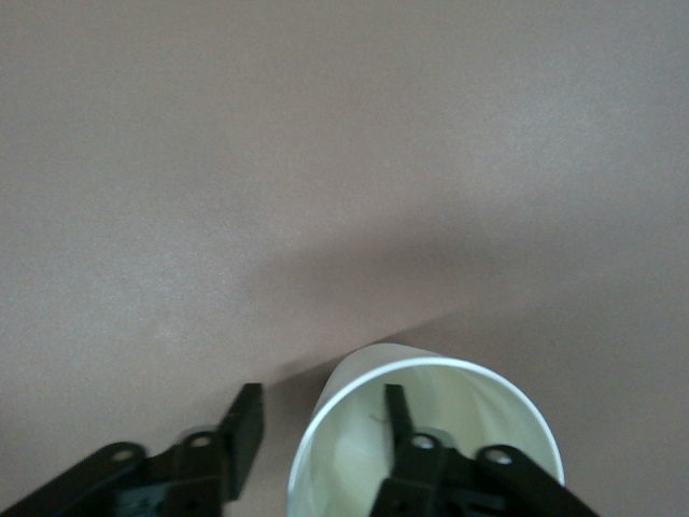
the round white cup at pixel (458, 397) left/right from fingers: 2.3 in right
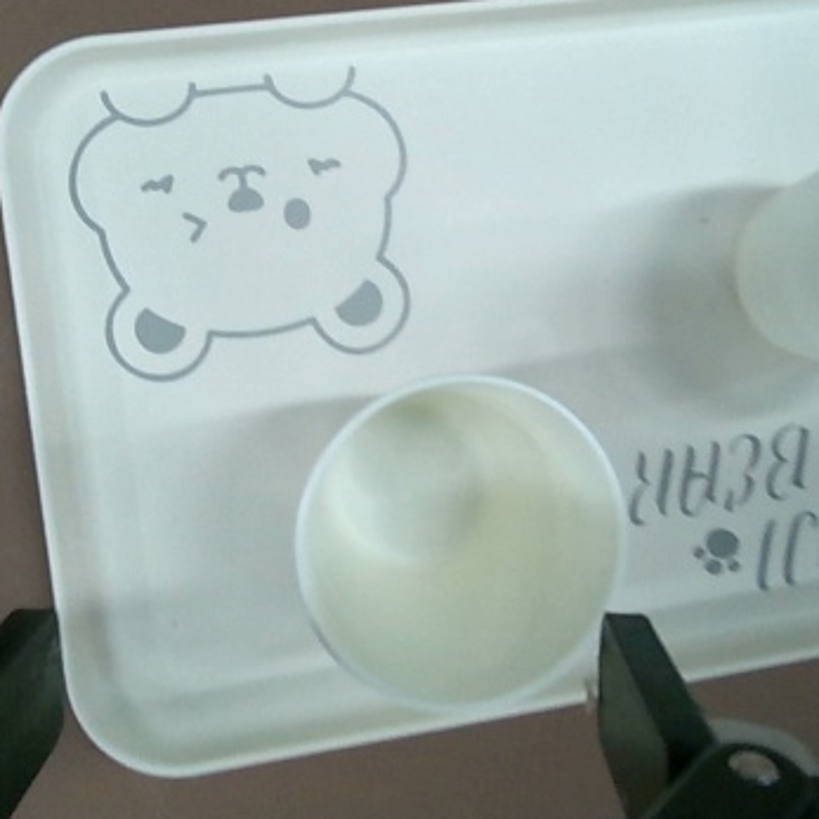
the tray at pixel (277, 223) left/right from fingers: 1.0 in left
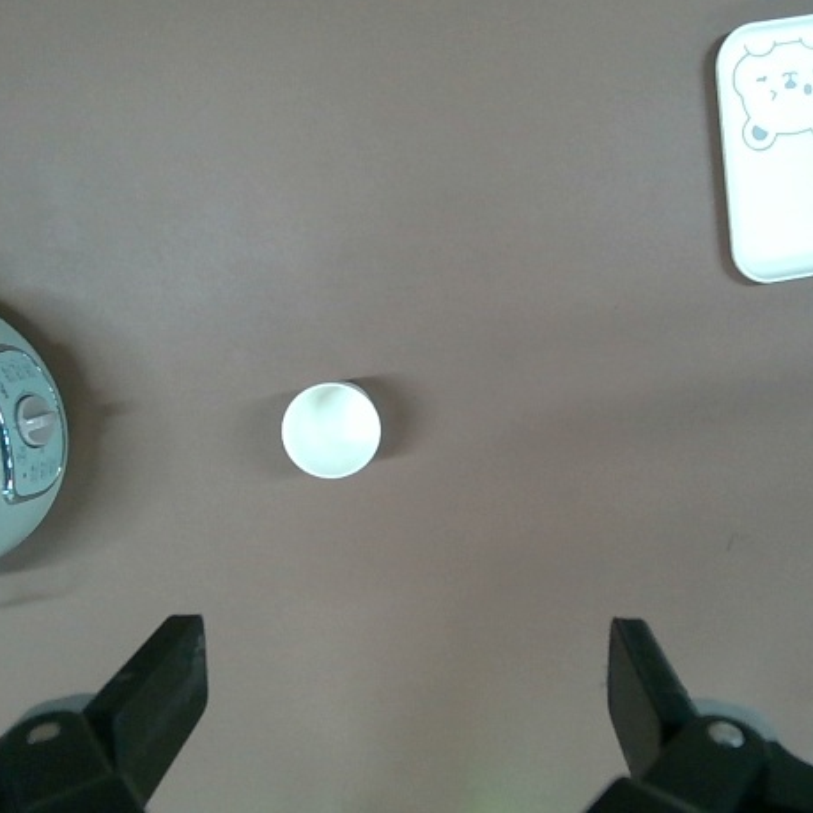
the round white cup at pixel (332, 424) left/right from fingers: 3.3 in left
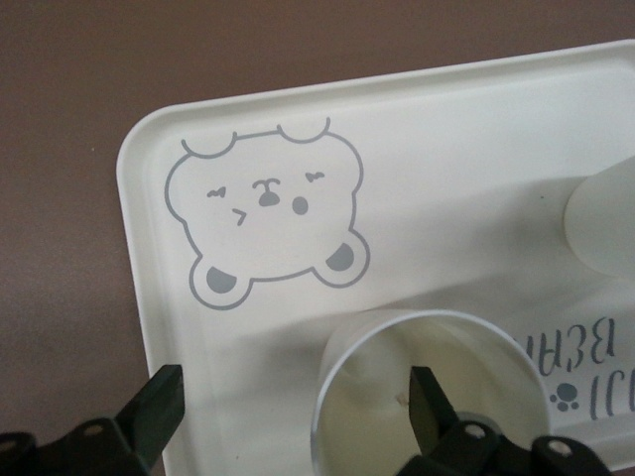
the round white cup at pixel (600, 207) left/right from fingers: 5.7 in right
